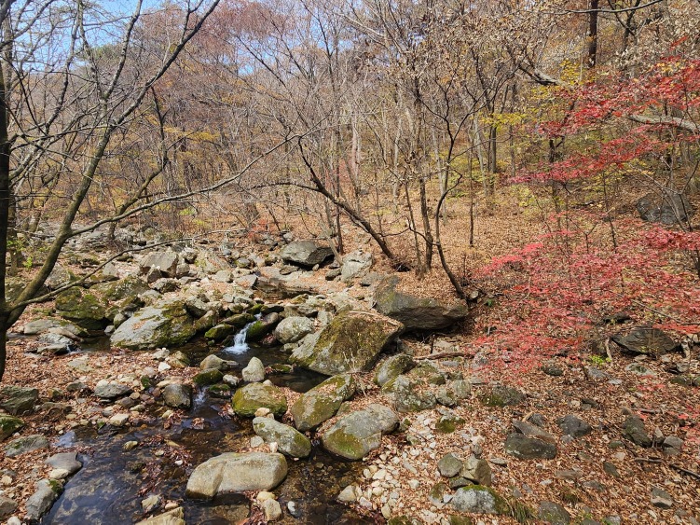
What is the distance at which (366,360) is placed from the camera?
722cm

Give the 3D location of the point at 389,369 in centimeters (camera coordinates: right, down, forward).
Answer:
(69, 194, 680)

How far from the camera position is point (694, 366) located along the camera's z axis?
18.9ft

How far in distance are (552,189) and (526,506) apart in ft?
28.6

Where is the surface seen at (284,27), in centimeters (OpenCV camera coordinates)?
(-226, -800, 1263)

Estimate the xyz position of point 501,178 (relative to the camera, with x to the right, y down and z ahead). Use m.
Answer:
(6.09, -3.39, 15.44)

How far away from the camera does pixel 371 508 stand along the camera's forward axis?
169 inches

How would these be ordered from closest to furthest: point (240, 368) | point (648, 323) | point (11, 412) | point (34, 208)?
point (11, 412) < point (648, 323) < point (240, 368) < point (34, 208)

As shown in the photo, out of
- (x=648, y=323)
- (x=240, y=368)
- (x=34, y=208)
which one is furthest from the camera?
(x=34, y=208)

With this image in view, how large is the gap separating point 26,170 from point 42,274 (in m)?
1.27

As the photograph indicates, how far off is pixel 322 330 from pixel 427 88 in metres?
5.91

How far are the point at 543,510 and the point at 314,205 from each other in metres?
11.8

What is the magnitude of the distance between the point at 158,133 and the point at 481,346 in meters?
12.1

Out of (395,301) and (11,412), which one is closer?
(11,412)

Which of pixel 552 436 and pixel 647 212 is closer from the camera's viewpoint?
pixel 552 436

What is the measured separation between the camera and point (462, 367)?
696cm

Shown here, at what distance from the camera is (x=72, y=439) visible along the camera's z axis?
16.2ft

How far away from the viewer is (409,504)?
4.27 m

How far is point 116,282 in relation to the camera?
1068cm

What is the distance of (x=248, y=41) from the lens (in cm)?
1354

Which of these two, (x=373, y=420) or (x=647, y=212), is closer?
(x=373, y=420)

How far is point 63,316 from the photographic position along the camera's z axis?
29.1 feet

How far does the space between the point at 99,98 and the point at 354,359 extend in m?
5.81
